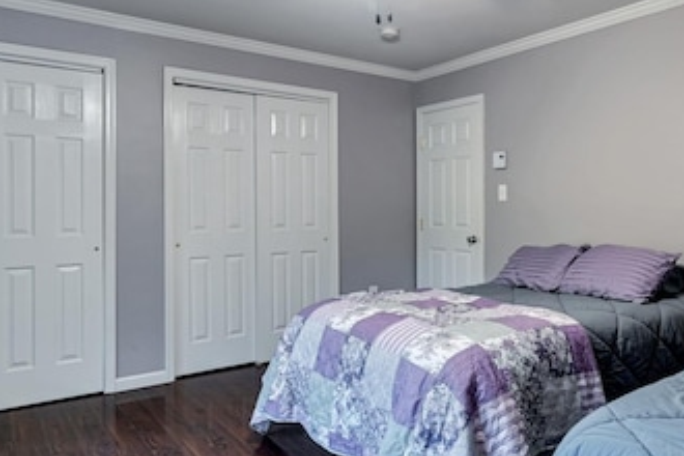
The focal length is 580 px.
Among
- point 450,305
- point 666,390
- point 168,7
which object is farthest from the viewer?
point 168,7

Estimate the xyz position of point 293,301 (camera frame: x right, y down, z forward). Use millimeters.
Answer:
(-329, 554, 4573)

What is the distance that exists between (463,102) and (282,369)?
260 centimetres

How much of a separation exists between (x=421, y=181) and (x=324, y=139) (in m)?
0.94

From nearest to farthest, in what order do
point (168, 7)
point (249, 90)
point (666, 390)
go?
1. point (666, 390)
2. point (168, 7)
3. point (249, 90)

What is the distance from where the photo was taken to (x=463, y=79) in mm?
4484

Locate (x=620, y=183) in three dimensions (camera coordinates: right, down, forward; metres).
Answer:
(1.72, -0.27, 3.29)

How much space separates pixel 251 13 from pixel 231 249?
5.37 ft

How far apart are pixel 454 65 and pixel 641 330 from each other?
111 inches

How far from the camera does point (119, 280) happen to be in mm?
3958

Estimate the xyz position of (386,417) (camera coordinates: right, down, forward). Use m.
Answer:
(0.18, 0.70, 2.16)

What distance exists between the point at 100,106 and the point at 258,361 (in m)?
2.03

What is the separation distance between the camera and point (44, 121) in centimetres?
374

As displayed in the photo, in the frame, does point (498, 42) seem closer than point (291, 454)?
No

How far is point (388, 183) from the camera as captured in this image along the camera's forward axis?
4.92m

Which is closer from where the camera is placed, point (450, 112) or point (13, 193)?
point (13, 193)

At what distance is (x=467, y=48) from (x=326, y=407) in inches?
112

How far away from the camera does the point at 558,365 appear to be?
2092 millimetres

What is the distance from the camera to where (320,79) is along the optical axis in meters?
4.58

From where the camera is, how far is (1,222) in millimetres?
3674

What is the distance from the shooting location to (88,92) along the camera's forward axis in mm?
3848

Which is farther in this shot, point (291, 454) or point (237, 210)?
point (237, 210)

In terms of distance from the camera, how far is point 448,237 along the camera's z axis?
15.4 feet
